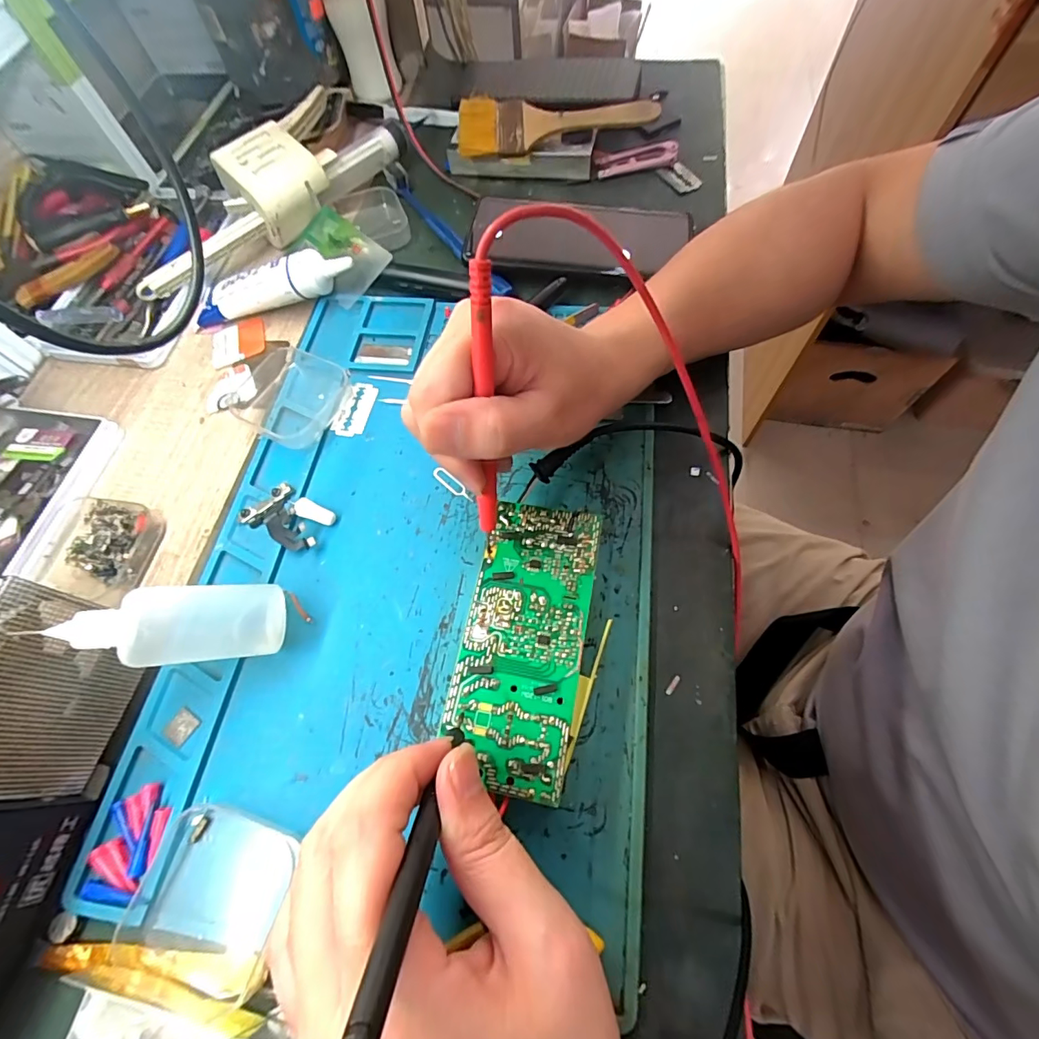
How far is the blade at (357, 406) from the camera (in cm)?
31.7
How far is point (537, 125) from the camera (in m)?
0.391
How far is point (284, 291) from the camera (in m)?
0.343
